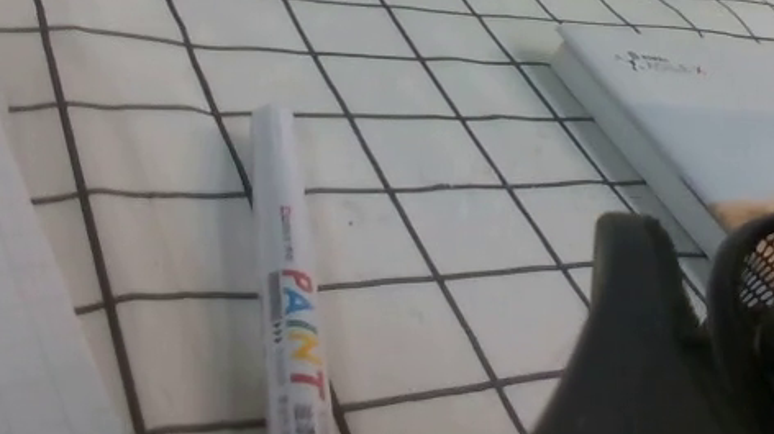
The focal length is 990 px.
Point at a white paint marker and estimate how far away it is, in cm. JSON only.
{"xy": [291, 303], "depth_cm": 24.7}
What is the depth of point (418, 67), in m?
0.398
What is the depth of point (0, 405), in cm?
16.5
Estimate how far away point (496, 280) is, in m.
0.305
